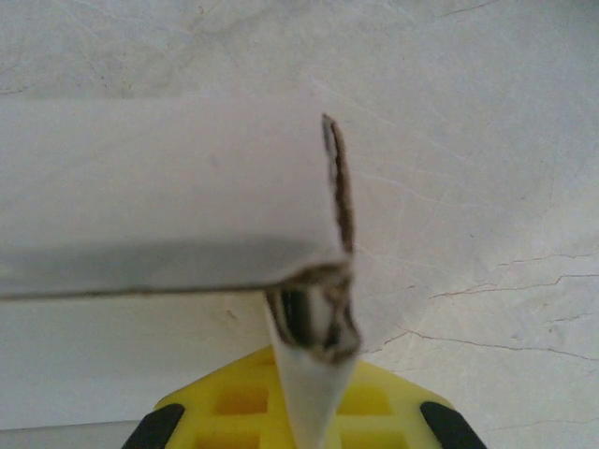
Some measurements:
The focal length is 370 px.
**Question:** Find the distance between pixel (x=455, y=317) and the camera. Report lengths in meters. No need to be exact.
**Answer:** roughly 0.14 m

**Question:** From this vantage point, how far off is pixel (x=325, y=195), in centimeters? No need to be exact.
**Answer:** roughly 12 cm

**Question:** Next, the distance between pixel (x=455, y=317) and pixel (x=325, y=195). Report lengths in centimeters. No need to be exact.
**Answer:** roughly 7 cm

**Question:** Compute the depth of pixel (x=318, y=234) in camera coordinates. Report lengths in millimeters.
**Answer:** roughly 114 mm

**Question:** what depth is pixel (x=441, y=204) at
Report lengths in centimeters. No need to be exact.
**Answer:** roughly 13 cm

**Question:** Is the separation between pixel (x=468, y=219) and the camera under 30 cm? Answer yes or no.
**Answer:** yes

